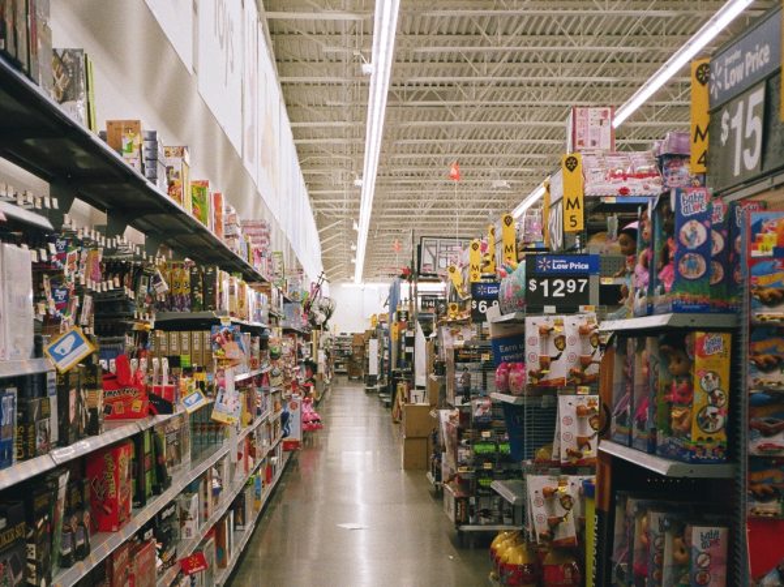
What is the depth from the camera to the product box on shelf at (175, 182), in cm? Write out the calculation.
Edge pixels: (182, 145), (185, 209)
Actual size across the view ≈ 32.9 cm
Size in the image = √((185 − 182)² + (209 − 145)²) = 64 px
Focal length ≈ 730 px
Distance from the camera = focal length × actual size ÷ size in the image = 730 × 32.9 ÷ 64 = 375.3 cm
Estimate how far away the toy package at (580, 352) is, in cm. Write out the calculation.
Edge pixels: (581, 313), (585, 384)
Actual size across the view ≈ 38.7 cm
Size in the image = √((585 − 581)² + (384 − 313)²) = 71 px
Distance from the camera = focal length × actual size ÷ size in the image = 730 × 38.7 ÷ 71 = 397.9 cm
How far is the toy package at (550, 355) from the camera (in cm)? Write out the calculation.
Edge pixels: (546, 315), (548, 386)
Actual size across the view ≈ 38.5 cm
Size in the image = √((548 − 546)² + (386 − 315)²) = 71 px
Distance from the camera = focal length × actual size ÷ size in the image = 730 × 38.5 ÷ 71 = 395.8 cm
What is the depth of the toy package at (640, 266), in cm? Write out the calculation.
Edge pixels: (644, 208), (639, 316)
Actual size across the view ≈ 35.8 cm
Size in the image = √((644 − 639)² + (316 − 208)²) = 108 px
Distance from the camera = focal length × actual size ÷ size in the image = 730 × 35.8 ÷ 108 = 242.0 cm
